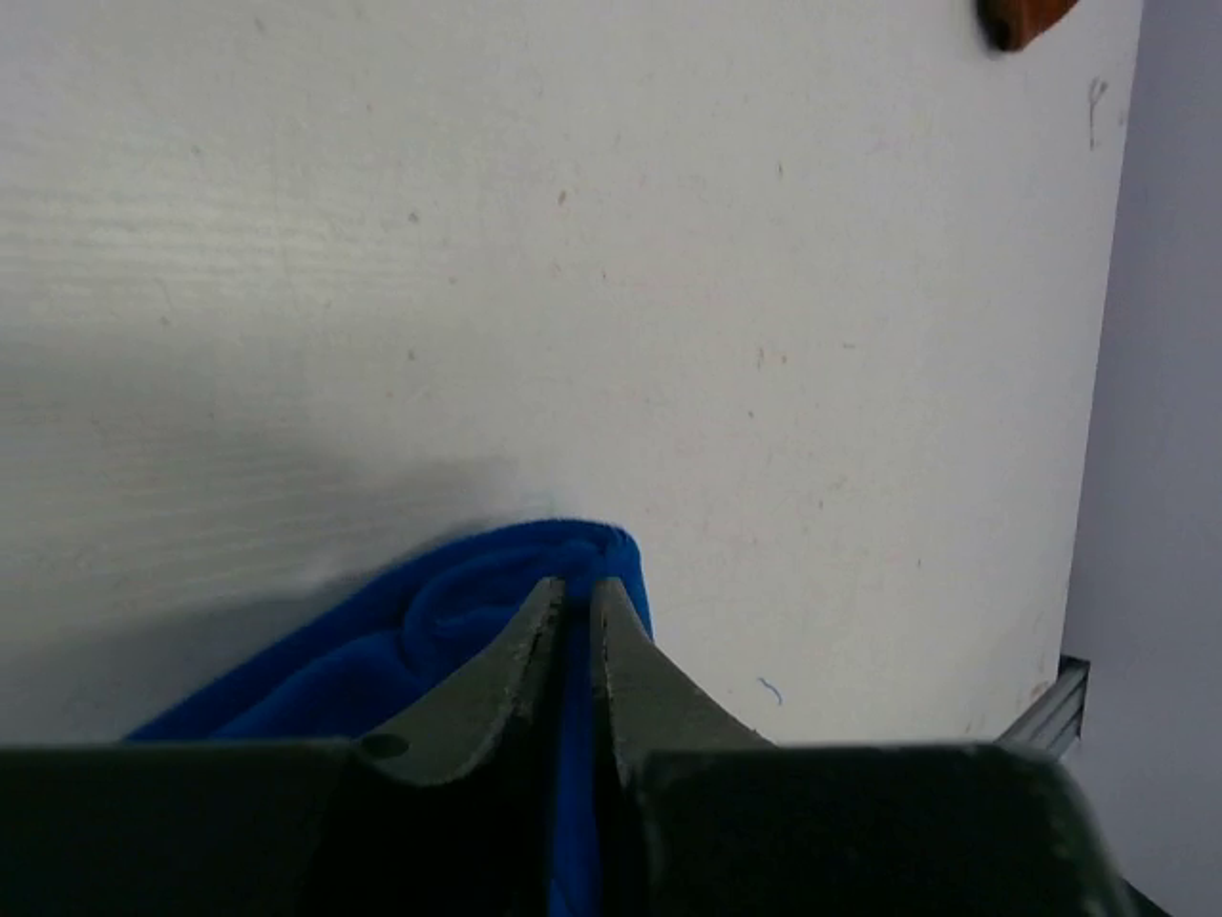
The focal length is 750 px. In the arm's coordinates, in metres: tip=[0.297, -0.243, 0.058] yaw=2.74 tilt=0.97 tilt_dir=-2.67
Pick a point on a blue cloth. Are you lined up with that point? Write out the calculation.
Blue cloth: at (371, 658)
Where the gripper would land, going straight down: (465, 546)
Offset right in the picture ≈ -0.028 m
Offset up in the picture ≈ -0.018 m
Picture right, in the arm's axes = (cos(yaw), sin(yaw)) = (cos(2.74), sin(2.74)) = (-0.920, 0.391)
Picture up, in the arm's axes = (-sin(yaw), cos(yaw)) = (-0.391, -0.920)
Move = offset right × picture right + offset up × picture up = -0.028 × (-0.920, 0.391) + (-0.018) × (-0.391, -0.920) = (0.033, 0.006) m
New position = tip + move = (0.297, -0.243) + (0.033, 0.006) = (0.330, -0.237) m
Distance to move = √(0.033² + 0.006²) = 0.034 m
Lined up (within 0.02 m)? 0.034 ≥ 0.02, so no
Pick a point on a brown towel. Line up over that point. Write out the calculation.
Brown towel: at (1007, 33)
Where the gripper would land, going straight down: (465, 546)
Offset right in the picture ≈ 0.330 m
Offset up in the picture ≈ 0.208 m
Picture right, in the arm's axes = (cos(yaw), sin(yaw)) = (cos(2.74), sin(2.74)) = (-0.920, 0.391)
Picture up, in the arm's axes = (-sin(yaw), cos(yaw)) = (-0.391, -0.920)
Move = offset right × picture right + offset up × picture up = 0.330 × (-0.920, 0.391) + 0.208 × (-0.391, -0.920) = (-0.385, -0.062) m
New position = tip + move = (0.297, -0.243) + (-0.385, -0.062) = (-0.088, -0.305) m
Distance to move = √((-0.385)² + (-0.062)²) = 0.390 m
Already lined up (within 0.02 m)? 0.390 ≥ 0.02, so no
